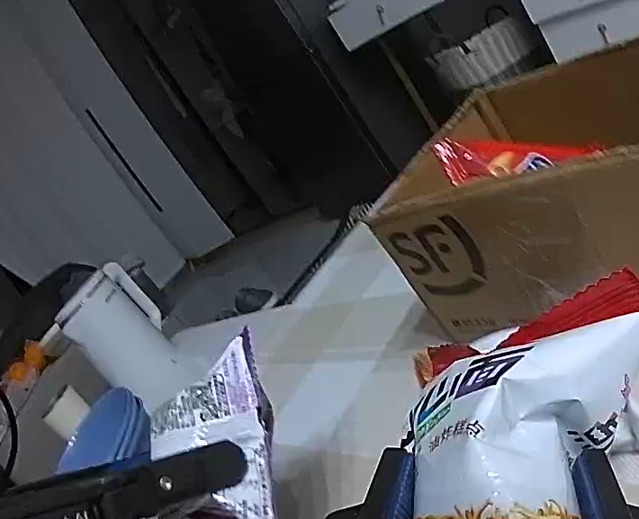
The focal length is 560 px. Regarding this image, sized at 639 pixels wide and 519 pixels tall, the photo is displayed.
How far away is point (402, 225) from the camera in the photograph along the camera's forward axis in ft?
0.892

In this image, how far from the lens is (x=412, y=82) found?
1855 millimetres

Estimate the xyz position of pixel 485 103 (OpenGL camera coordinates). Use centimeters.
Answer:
(10.9, 11.0, -36.2)

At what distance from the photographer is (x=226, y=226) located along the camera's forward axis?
9.868 ft

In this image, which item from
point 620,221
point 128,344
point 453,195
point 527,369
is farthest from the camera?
point 128,344

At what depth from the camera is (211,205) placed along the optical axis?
2.966 m

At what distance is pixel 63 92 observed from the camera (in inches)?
119.09

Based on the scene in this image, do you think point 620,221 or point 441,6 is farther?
point 441,6

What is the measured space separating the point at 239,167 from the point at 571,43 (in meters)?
1.648

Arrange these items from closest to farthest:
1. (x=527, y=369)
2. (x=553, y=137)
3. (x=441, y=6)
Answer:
(x=527, y=369) < (x=553, y=137) < (x=441, y=6)

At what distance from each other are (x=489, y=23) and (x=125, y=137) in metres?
2.081

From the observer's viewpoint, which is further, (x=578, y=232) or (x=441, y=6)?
(x=441, y=6)

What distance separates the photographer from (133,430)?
0.507 m

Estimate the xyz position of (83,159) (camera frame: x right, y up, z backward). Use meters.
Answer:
(-1.488, 0.629, -3.155)

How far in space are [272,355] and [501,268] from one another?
286 millimetres

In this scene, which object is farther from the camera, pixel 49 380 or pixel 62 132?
pixel 62 132

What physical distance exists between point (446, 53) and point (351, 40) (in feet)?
1.045

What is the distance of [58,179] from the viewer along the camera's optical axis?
3084 millimetres

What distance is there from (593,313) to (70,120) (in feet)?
11.584

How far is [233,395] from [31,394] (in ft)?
3.588

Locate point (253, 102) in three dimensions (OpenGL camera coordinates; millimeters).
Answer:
(-296, 636, -2200)

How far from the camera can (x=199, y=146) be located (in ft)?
8.809

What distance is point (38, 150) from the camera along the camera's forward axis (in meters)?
3.027
